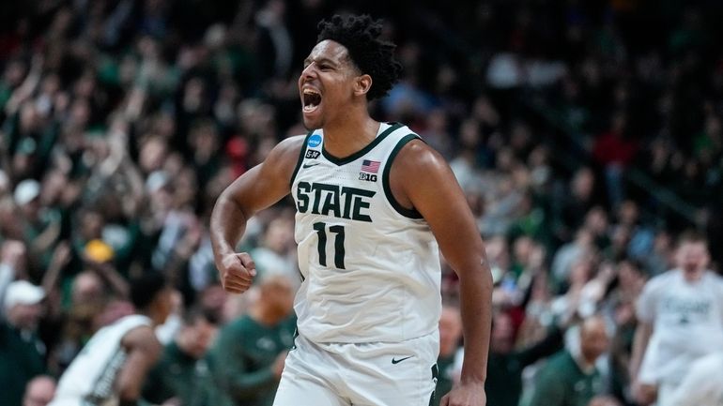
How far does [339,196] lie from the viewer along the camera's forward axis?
31.5ft

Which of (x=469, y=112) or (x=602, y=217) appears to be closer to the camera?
(x=602, y=217)

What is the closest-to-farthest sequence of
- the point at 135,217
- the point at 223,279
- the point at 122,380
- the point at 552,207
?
the point at 223,279 < the point at 122,380 < the point at 135,217 < the point at 552,207

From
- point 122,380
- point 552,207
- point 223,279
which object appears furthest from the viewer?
point 552,207

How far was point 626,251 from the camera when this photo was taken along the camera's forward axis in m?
27.8

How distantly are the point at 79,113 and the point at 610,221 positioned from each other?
669cm

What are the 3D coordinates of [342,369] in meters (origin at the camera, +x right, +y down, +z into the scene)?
(-0.07, 0.62, 9.45)

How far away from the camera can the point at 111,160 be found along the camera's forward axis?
26422 mm

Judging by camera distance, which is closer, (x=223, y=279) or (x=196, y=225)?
(x=223, y=279)

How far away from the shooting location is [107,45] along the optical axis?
32469 millimetres

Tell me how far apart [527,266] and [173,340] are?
30.4 feet

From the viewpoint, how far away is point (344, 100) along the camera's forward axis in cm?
977

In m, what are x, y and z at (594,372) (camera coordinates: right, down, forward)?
(1.53, 1.11, 16.67)

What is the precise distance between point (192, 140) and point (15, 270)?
382 inches

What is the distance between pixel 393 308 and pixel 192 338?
729 cm

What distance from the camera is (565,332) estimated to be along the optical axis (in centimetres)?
2058

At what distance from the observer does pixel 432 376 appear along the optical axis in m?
9.69

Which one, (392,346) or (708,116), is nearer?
(392,346)

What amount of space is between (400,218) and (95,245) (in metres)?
13.2

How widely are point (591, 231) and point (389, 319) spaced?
60.9 ft

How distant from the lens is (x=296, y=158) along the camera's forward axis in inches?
403

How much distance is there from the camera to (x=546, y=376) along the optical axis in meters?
16.2

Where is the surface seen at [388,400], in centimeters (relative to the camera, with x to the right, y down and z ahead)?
(10, 73, 940)
